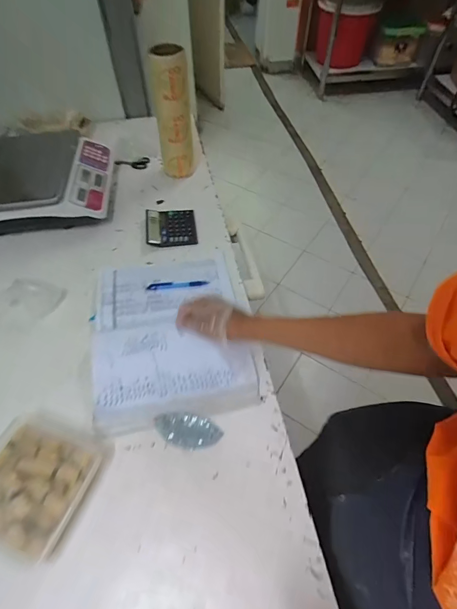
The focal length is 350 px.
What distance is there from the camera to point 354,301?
191.2 centimetres

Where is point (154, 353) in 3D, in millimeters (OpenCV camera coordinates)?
(-139, 92, 655)

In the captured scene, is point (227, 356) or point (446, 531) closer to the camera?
point (446, 531)

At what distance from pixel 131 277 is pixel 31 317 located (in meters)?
0.217

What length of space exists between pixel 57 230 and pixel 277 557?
0.840 m

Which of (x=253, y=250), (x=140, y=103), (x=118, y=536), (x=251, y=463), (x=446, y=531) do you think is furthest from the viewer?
(x=253, y=250)

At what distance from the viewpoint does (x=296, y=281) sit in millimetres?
1901

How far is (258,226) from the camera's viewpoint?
197.5 centimetres

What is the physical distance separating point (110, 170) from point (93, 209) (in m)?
0.190

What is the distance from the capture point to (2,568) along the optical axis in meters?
0.485

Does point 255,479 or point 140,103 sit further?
point 140,103

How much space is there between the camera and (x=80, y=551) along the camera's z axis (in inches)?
19.62

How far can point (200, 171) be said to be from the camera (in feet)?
3.265

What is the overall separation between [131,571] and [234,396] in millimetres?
292

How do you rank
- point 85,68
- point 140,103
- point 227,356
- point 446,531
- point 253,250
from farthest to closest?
point 253,250 > point 140,103 > point 85,68 > point 227,356 > point 446,531

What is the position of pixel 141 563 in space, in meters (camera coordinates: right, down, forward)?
(-0.123, 0.369, 0.498)

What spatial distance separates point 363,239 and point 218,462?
1916 mm

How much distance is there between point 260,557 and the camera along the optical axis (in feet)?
1.664

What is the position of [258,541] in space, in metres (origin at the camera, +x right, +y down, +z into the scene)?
(0.045, 0.352, 0.518)

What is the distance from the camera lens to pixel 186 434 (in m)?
0.596

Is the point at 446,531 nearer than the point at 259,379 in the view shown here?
Yes

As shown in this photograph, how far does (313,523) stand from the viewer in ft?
1.734

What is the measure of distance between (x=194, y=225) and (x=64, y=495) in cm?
63.4
